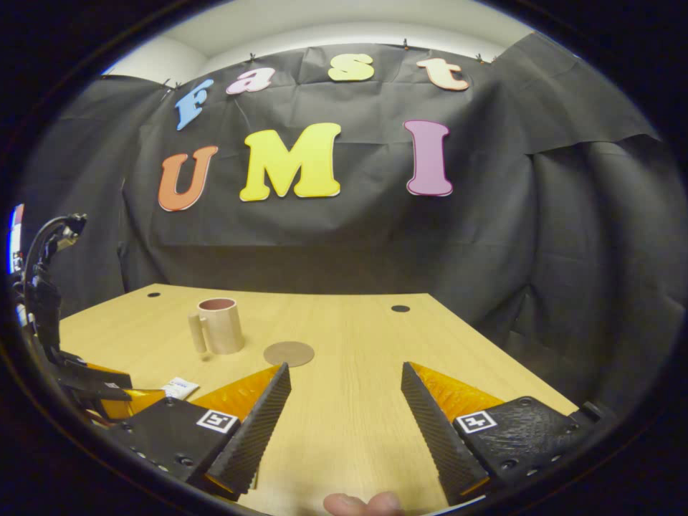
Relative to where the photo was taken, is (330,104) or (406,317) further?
(330,104)

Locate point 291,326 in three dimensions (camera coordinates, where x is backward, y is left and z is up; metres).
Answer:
(-0.489, 0.120, -0.175)

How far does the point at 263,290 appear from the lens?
2.429 feet

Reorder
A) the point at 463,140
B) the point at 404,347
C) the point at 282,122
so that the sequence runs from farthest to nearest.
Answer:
the point at 282,122 → the point at 463,140 → the point at 404,347

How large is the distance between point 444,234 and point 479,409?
676 millimetres

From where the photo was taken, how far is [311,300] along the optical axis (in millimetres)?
668

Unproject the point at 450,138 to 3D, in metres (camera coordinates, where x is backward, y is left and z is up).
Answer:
(-0.613, -0.353, 0.459)

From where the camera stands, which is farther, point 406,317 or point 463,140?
point 463,140

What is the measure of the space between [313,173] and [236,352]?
1.998ft

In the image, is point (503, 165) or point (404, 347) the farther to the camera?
point (503, 165)

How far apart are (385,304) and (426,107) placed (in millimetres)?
796

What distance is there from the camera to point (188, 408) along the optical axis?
6.1cm

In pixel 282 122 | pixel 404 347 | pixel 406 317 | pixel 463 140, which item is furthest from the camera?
pixel 282 122

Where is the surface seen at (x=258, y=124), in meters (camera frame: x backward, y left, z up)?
(-0.700, 0.332, 0.587)

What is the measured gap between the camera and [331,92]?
67.7cm

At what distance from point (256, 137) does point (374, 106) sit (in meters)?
0.447

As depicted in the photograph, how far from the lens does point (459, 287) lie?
2.273 ft

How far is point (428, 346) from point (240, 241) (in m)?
0.658

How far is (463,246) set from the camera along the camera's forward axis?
67.1 centimetres

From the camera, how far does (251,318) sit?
518mm

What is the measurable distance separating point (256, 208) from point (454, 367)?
2.392 feet

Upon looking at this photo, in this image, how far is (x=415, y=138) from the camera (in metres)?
0.624

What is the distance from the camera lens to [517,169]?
1.939ft
